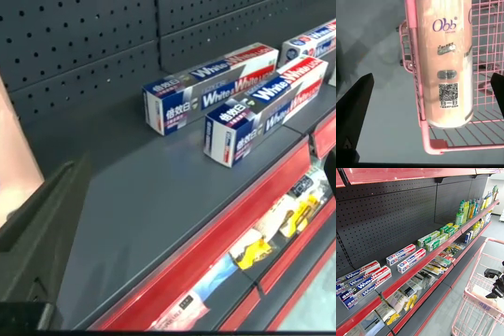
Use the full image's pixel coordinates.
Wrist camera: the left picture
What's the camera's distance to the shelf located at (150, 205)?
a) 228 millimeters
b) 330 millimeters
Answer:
b) 330 millimeters
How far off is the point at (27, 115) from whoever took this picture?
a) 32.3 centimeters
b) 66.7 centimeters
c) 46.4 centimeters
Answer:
c) 46.4 centimeters
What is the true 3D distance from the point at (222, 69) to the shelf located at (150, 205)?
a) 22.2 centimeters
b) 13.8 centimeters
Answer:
a) 22.2 centimeters
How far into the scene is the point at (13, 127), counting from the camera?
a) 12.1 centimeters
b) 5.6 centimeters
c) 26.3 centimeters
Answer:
c) 26.3 centimeters
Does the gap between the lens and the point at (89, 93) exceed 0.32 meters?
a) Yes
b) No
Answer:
a) Yes
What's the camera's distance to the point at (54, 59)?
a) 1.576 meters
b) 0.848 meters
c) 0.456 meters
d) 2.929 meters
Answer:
c) 0.456 meters
